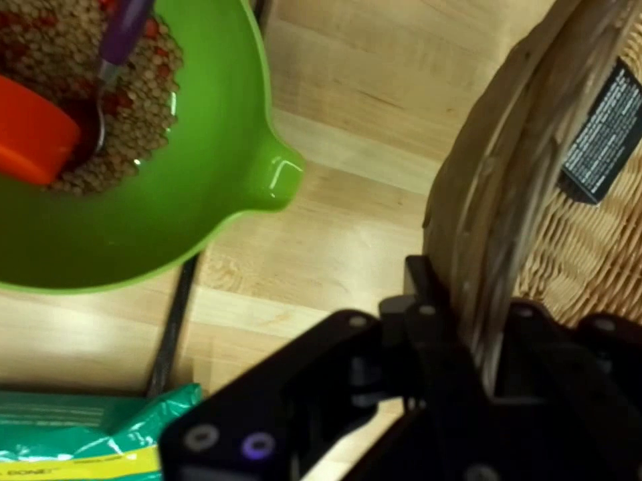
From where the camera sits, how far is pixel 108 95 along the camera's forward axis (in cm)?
29.4

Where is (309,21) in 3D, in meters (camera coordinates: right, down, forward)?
(-0.007, -0.139, 0.313)

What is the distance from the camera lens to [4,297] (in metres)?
0.329

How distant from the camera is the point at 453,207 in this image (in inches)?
5.61

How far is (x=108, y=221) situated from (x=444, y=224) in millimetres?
229

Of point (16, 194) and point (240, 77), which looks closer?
point (240, 77)

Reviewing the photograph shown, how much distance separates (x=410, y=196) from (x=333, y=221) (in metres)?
0.060

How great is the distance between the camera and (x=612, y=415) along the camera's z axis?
7.9 cm

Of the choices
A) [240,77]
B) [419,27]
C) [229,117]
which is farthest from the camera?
[419,27]

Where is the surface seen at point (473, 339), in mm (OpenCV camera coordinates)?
(40, 26, 125)

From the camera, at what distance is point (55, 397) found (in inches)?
13.44

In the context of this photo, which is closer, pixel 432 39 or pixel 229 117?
pixel 229 117

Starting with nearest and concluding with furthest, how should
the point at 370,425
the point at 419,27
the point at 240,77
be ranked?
the point at 240,77 < the point at 419,27 < the point at 370,425

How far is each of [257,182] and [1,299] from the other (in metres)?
0.193

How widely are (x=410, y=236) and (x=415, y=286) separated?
223 mm

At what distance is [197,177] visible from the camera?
305 millimetres

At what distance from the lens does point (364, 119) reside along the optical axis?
1.104 feet

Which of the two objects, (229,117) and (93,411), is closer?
(229,117)

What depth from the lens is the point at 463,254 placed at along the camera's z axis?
13.2 cm

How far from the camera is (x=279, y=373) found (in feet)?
0.333

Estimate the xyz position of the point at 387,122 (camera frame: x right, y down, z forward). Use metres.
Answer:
(0.047, -0.082, 0.339)

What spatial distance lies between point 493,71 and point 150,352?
31.5 cm
